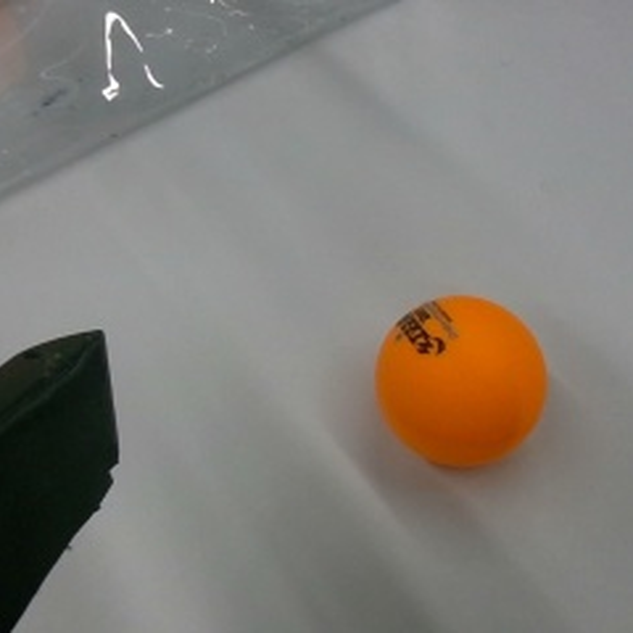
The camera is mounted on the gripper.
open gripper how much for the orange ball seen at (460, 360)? 3.8 cm
